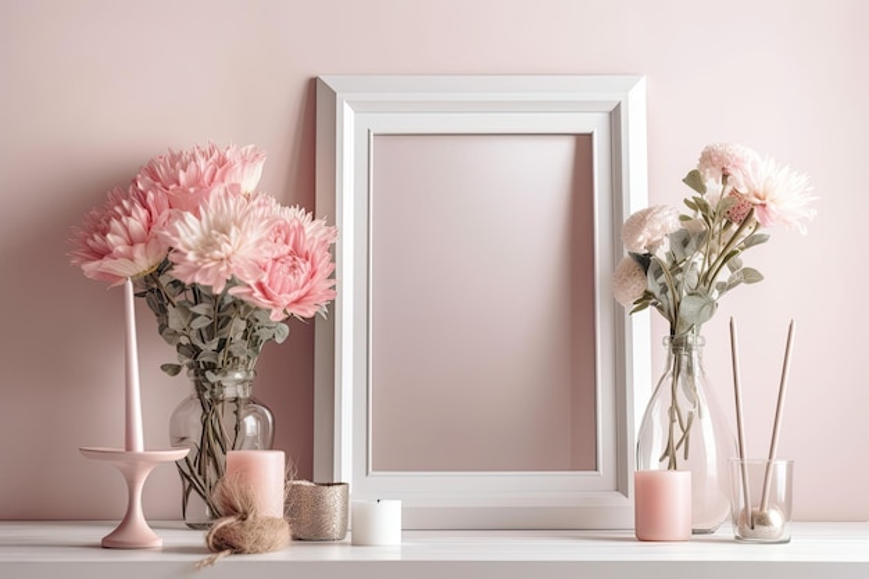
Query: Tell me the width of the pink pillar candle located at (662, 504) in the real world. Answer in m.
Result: My estimate is 0.059 m.
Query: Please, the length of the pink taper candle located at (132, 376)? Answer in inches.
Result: Approximately 7.1 in.
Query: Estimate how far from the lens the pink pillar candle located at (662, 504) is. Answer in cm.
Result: 168.2 cm.
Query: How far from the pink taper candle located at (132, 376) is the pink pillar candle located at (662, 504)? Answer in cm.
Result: Best guess: 57.6 cm.
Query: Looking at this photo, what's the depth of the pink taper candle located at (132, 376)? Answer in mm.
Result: Maybe 1663 mm.
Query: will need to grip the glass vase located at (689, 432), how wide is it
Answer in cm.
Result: Something like 10.3 cm.
